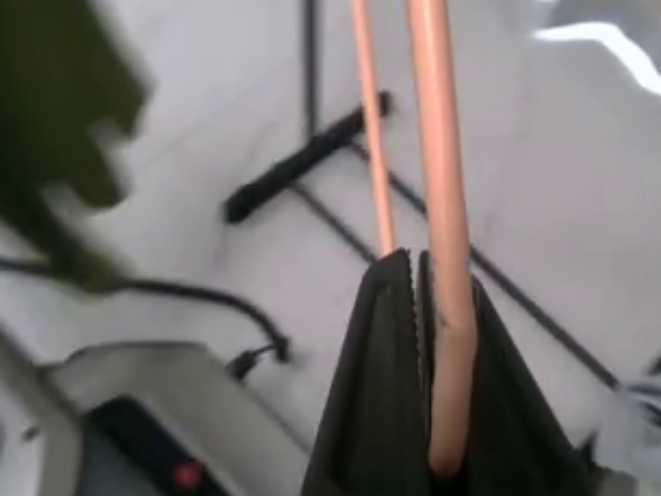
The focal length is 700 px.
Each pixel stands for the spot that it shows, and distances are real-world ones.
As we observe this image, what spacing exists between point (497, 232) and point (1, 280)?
86.4 centimetres

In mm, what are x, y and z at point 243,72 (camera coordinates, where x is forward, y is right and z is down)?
(1420, -170, -346)

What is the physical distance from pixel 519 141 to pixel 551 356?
1.435 feet

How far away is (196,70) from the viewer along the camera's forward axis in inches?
55.91

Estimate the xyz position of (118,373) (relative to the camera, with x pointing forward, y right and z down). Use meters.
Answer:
(0.861, -0.260, 0.155)

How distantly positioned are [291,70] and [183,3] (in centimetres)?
28.5

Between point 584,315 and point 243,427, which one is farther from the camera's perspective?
point 584,315

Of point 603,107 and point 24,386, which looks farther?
point 603,107

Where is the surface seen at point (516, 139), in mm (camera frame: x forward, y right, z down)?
(1362, 363, -209)

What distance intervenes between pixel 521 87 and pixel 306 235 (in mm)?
547

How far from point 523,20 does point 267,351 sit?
89.8 cm

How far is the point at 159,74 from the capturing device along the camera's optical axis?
140.3cm

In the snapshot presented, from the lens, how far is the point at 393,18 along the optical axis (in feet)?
4.858

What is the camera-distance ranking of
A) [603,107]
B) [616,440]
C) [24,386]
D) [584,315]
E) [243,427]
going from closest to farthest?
[24,386]
[616,440]
[243,427]
[584,315]
[603,107]

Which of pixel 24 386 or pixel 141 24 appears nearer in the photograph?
pixel 24 386

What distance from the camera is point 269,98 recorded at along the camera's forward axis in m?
1.393

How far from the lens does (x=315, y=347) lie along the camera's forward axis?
1.157m

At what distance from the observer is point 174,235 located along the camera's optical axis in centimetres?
124.4

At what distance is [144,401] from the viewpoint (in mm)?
821

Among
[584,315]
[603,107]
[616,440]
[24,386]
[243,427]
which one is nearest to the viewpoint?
[24,386]

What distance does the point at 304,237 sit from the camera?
4.106 ft

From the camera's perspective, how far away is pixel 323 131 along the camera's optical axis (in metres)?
1.359

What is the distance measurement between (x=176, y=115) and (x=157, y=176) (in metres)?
0.140
